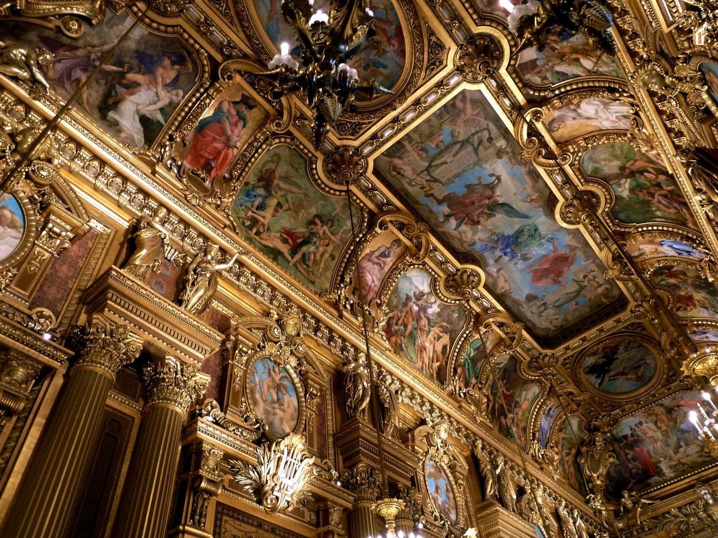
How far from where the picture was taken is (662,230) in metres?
10.9

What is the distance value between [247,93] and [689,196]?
7017 millimetres

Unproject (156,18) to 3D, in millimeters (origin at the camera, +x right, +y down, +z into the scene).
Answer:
(-2665, -3299, 7223)

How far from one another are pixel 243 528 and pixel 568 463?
12.1 meters

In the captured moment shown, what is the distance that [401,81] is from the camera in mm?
8898

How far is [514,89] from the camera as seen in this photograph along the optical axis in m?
9.13

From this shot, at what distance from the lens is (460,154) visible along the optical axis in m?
9.95

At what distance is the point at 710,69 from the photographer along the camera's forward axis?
5.80 m

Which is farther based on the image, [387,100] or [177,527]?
[387,100]

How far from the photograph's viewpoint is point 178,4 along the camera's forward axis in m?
7.32

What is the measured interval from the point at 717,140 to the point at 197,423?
6.56 m

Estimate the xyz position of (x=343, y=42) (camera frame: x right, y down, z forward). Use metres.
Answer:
(-0.18, -2.69, 6.52)

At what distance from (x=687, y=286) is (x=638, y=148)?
4652mm

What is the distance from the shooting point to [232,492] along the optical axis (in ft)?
19.6

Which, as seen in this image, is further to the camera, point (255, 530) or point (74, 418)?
point (255, 530)

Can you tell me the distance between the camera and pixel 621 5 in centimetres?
704

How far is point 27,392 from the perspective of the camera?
4.75m

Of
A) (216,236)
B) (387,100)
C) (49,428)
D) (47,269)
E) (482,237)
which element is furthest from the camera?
(482,237)

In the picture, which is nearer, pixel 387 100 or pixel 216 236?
pixel 216 236

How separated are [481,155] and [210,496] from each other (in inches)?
286

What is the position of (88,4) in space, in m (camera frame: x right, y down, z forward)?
(-3.19, -3.12, 6.47)

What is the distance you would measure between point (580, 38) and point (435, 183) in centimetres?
337

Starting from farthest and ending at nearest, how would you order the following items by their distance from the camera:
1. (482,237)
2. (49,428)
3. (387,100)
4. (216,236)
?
(482,237), (387,100), (216,236), (49,428)
